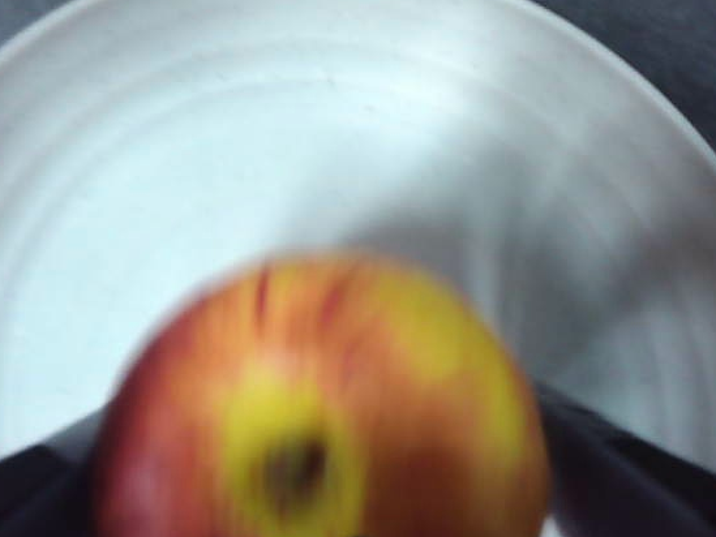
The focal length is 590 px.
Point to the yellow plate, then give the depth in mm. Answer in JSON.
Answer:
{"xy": [181, 163], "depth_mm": 134}

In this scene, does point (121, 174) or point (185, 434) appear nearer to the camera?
point (185, 434)

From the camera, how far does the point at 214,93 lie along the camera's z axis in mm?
127

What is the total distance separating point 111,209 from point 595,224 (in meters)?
0.106

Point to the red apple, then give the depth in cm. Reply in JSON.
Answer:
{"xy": [318, 437], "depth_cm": 7.7}

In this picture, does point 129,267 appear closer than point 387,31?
No

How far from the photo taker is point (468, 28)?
112mm

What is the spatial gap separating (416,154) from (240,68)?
1.63 inches

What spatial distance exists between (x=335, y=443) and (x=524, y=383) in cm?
3.0

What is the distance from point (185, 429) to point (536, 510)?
49mm

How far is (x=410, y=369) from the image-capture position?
78 mm

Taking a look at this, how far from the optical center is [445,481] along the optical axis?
0.075m

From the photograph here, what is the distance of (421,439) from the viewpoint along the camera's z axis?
0.247 feet

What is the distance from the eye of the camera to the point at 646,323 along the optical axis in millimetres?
122

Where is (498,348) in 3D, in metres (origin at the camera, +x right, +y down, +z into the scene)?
(0.021, 0.012, 0.086)

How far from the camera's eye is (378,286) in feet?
0.280

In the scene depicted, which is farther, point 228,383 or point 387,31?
point 387,31

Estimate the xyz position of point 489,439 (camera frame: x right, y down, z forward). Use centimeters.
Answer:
(1.7, 2.2, 7.7)

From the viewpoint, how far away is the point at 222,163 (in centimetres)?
13.4
